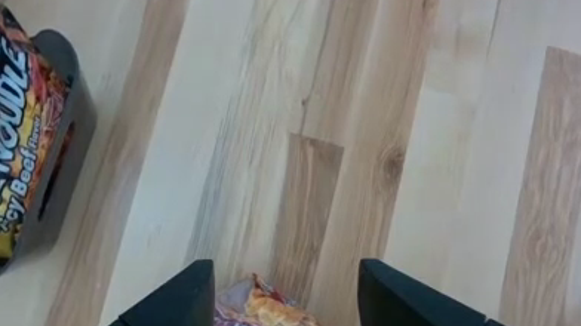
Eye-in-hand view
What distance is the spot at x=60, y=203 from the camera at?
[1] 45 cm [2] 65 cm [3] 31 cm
3
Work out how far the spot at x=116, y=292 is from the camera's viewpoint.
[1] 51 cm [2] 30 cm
2
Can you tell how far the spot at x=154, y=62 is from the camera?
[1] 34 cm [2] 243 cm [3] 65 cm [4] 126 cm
1
